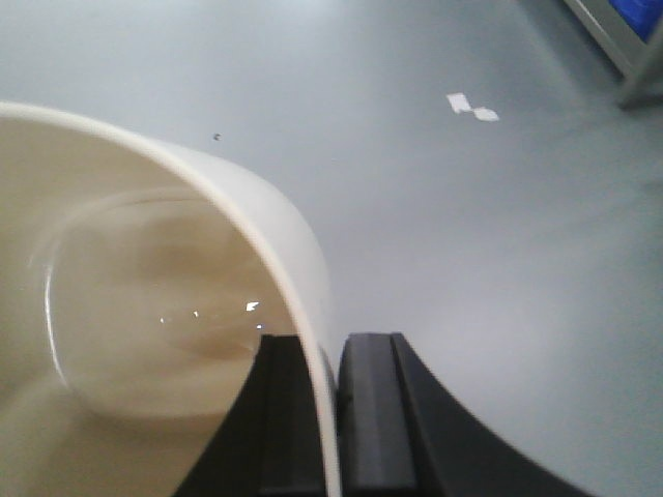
How far off is the point at <156, 291> from whoever took this picture? I'd say 19.0 centimeters.
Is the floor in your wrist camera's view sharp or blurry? The floor looks soft and somewhat blurry.
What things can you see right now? A cream hollow container, black gripper fingers, a grey floor, small white scraps, a dark speck, and part of something blue in a corner
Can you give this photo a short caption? Gripper holding a cream-coloured container above a grey floor
need distance the point at <156, 291> to the surface at <338, 255> They're about 103.2 centimeters apart.
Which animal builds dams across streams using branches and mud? The beaver
What distance is the surface at <338, 255> from the camera at? Looks like 121.8 centimeters.
please estimate depth for the surface at <478, 26> That's 157.6 centimeters.
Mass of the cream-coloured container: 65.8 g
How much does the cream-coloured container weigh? 65.8 g
